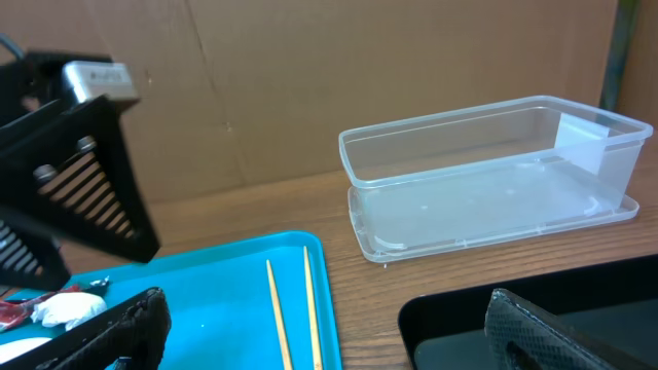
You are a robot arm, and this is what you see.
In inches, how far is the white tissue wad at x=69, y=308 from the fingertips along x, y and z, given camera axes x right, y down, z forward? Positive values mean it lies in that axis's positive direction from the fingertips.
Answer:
[-10.7, 3.9, 10.0]
